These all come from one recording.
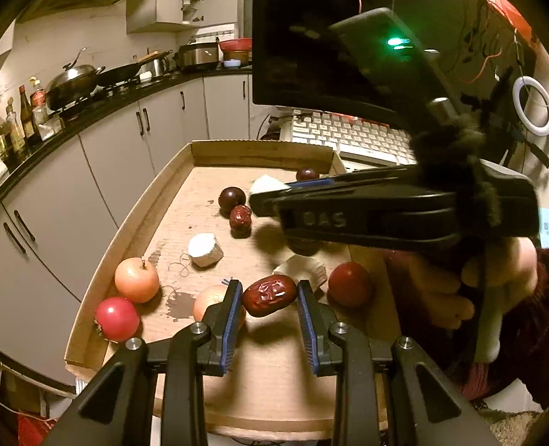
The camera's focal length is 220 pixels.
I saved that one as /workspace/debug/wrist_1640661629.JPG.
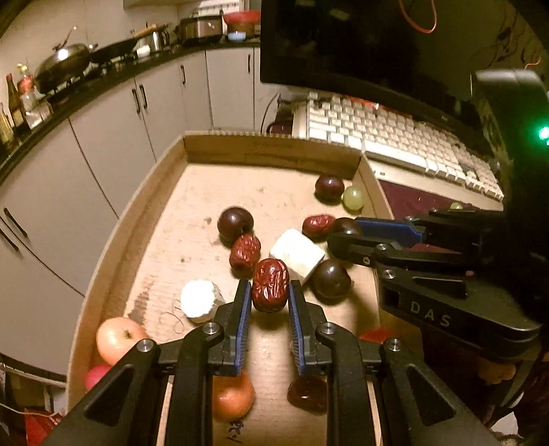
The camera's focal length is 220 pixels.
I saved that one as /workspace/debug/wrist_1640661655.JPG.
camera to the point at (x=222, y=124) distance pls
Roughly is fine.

1583 mm

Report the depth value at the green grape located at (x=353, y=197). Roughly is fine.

200 mm

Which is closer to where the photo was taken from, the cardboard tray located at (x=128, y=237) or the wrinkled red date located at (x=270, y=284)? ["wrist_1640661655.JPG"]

The wrinkled red date

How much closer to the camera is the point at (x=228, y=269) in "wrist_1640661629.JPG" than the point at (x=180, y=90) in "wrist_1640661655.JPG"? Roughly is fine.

861 mm

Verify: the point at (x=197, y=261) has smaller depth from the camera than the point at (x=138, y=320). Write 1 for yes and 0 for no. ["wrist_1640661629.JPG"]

0

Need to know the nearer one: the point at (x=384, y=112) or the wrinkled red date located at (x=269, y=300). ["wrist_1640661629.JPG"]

The wrinkled red date located at (x=269, y=300)

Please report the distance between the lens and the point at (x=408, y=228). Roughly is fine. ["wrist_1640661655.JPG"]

129 mm

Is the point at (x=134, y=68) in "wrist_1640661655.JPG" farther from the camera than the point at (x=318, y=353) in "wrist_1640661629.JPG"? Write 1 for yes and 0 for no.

1

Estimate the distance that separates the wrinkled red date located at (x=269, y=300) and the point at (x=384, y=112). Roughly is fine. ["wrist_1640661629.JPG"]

454 mm

